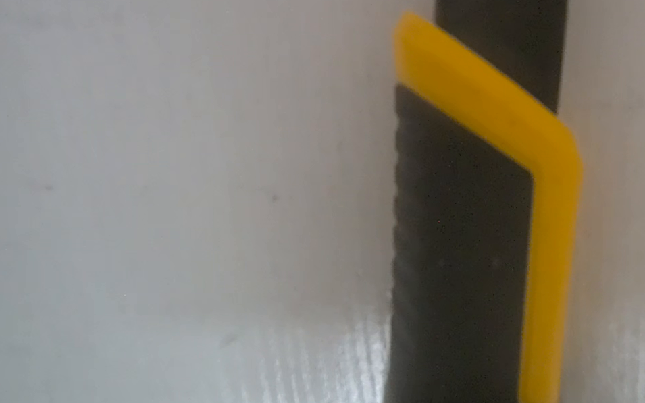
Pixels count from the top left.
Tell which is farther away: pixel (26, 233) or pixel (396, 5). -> Pixel (26, 233)
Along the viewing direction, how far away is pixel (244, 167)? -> 9.3 cm
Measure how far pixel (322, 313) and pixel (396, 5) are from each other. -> 5.7 cm
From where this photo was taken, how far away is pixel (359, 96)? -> 8.2 cm
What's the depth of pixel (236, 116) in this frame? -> 9.1 cm
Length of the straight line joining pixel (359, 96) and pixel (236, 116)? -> 2.4 cm
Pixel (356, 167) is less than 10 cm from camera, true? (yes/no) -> Yes
